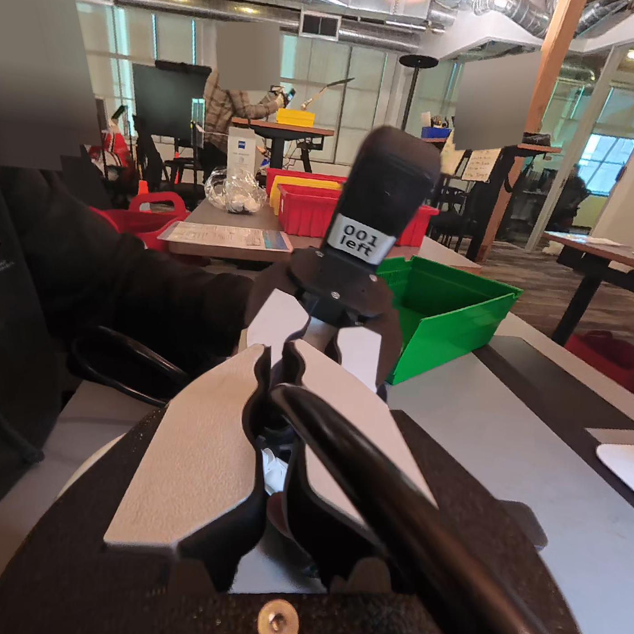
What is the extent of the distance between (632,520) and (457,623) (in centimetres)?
42.2

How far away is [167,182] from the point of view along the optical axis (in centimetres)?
370.3

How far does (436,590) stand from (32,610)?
5.9 centimetres

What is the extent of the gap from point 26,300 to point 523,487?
50.3 cm

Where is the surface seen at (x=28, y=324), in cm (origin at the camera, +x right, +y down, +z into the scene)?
(-26.9, 0.8, 31.3)

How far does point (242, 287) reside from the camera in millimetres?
373

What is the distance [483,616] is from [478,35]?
6740 millimetres

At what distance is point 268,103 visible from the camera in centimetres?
304.6

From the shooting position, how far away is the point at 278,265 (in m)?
0.237

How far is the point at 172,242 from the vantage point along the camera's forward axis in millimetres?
801

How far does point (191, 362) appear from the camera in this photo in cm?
41.7

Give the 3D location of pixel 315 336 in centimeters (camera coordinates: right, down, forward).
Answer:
(-0.3, 1.4, 23.1)

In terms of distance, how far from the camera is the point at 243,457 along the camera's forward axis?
0.074m

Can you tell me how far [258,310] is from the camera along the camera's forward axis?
0.201 m

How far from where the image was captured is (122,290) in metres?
0.391

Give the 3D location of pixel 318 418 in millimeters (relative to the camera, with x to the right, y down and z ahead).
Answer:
(0, 21, 73)
